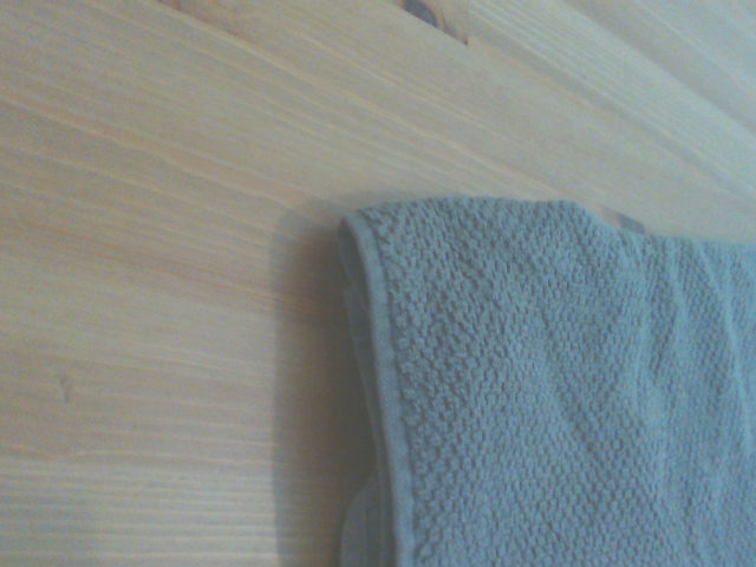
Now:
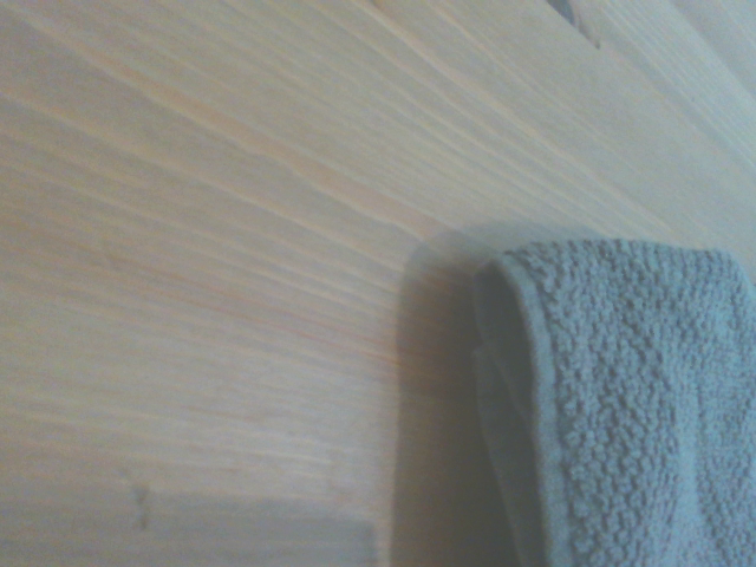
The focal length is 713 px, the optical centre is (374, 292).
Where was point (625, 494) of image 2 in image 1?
[450, 384]
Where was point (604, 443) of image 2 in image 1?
[433, 347]
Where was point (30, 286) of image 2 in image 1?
out of view
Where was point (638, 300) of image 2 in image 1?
[473, 242]
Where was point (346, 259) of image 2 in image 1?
[222, 222]
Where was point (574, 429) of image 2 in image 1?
[404, 336]
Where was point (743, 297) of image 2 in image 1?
[591, 238]
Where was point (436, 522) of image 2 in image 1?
[312, 417]
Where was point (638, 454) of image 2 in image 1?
[463, 355]
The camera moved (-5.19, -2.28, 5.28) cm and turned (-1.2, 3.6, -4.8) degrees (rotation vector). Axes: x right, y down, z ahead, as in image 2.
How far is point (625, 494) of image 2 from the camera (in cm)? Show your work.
Match in image 1: (450, 384)
Lens distortion: small
Without the rotation = (450, 384) rotated by (1.2, -3.6, 4.8) degrees = (398, 373)
Parallax in x = 398 - 625 = -227 px
Pixels from centre = 398 - 374 = 24 px
Depth = (focal length * move right - pixels from centre * move ahead) / parallax = (713 * (-5.19) - 24 * 5.28) / (-227) = (-3700.47 - 126.72) / (-227) = -3827.19 / (-227) = 16.9 cm
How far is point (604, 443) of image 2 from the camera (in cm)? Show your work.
Match in image 1: (433, 347)
Lens distortion: small
Without the rotation = (433, 347) rotated by (1.2, -3.6, 4.8) degrees = (384, 335)
Parallax in x = 384 - 604 = -220 px
Pixels from centre = 384 - 374 = 10 px
Depth = (focal length * move right - pixels from centre * move ahead) / parallax = (713 * (-5.19) - 10 * 5.28) / (-220) = (-3700.47 - 52.8) / (-220) = -3753.27 / (-220) = 17.1 cm
